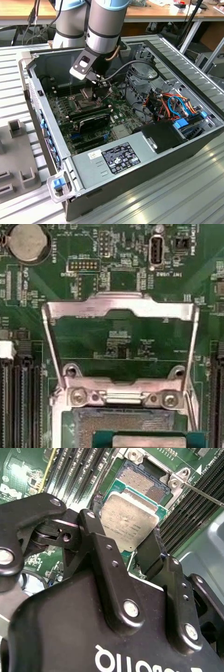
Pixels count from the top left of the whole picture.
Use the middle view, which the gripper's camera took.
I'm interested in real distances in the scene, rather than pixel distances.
Please estimate how far the spot at <203, 354> lies from the spot at <88, 230>. 9 cm.
Estimate how far from the lens the spot at <68, 362> is. 21 cm.
Estimate how far from the lens the spot at <203, 354> is. 20 cm.
